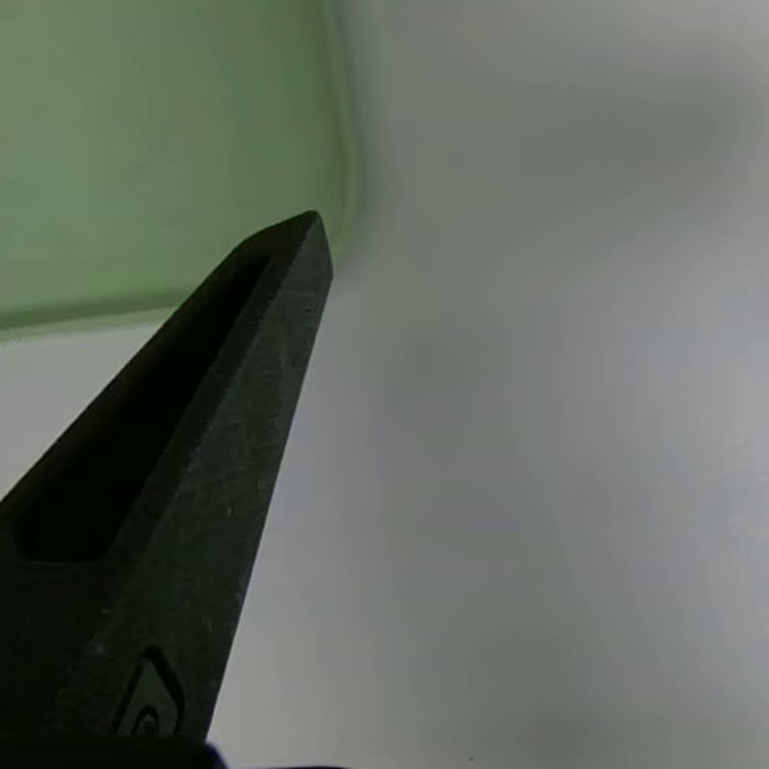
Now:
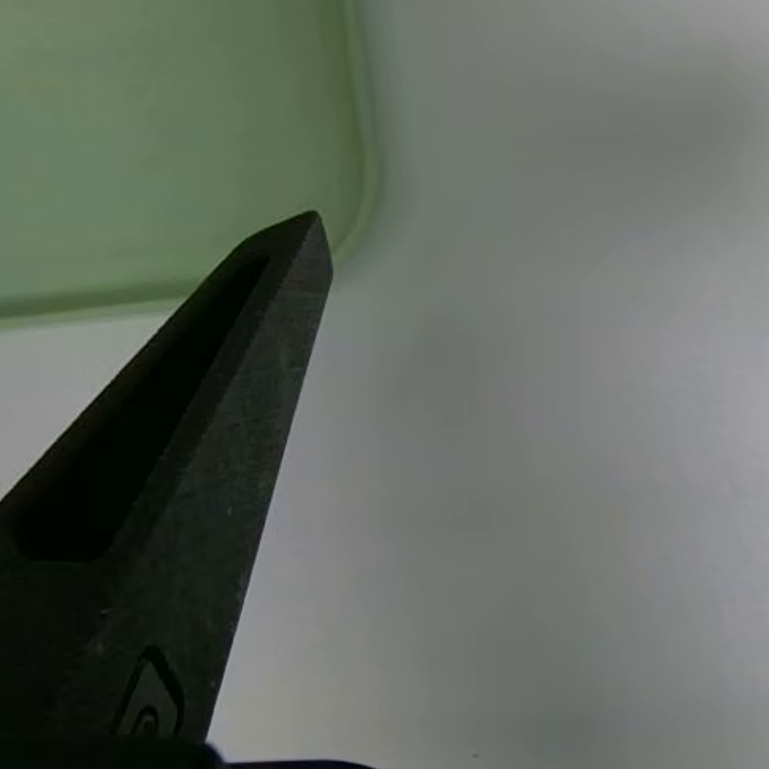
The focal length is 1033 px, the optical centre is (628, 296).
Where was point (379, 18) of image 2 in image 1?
[362, 24]
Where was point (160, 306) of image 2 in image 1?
[149, 316]
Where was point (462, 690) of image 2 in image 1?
[457, 694]
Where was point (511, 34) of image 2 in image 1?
[493, 37]
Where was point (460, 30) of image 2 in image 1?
[443, 35]
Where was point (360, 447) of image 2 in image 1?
[351, 453]
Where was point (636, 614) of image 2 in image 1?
[629, 615]
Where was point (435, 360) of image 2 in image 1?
[424, 365]
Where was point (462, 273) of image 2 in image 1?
[449, 278]
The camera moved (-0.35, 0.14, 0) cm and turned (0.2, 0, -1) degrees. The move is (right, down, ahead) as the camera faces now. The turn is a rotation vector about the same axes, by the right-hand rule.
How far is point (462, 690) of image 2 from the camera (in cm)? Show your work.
Match in image 1: (457, 694)
Lens distortion: small
With the camera's turn undone = (457, 694) rotated by (-0.2, 0, 1) degrees = (450, 695)
Disparity in x = 450 − 462 = -12 px
Pixels from centre = 450 − 628 = -178 px
Depth = (focal length × move right − pixels from centre × move ahead) ÷ disparity = (1033 × (-0.35) − (-178) × 0) ÷ (-12) = (-361.55 − 0) ÷ (-12) = -361.55 ÷ (-12) = 30.1 cm
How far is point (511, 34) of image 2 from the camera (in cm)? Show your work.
Match in image 1: (493, 37)
Lens distortion: small
With the camera's turn undone = (493, 37) rotated by (-0.2, 0, 1) degrees = (498, 39)
Disparity in x = 498 − 511 = -13 px
Pixels from centre = 498 − 628 = -130 px
Depth = (focal length × move right − pixels from centre × move ahead) ÷ disparity = (1033 × (-0.35) − (-130) × 0) ÷ (-13) = (-361.55 − 0) ÷ (-13) = -361.55 ÷ (-13) = 27.8 cm
